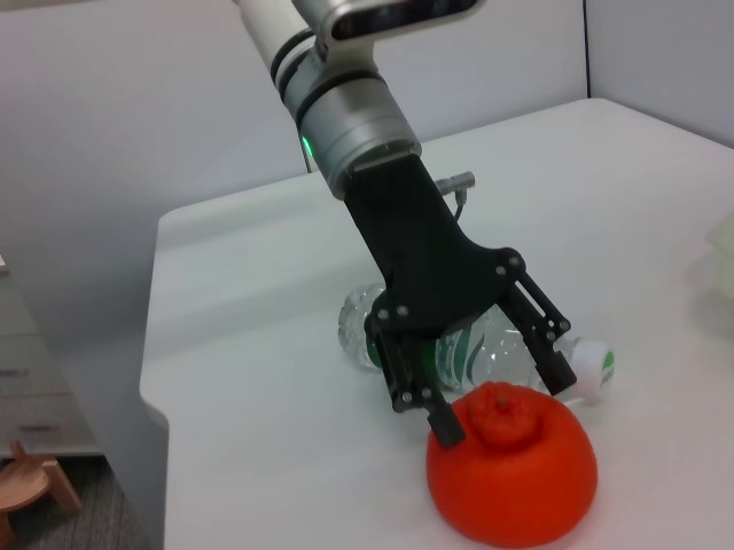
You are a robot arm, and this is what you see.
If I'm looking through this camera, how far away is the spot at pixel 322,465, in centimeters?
42.1 cm
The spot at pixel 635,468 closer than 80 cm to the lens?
yep
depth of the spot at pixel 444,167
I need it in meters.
0.828 m
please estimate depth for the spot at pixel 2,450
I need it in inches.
60.5 in
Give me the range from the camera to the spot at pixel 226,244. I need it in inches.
29.5 in
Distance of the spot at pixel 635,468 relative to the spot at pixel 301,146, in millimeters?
635 mm
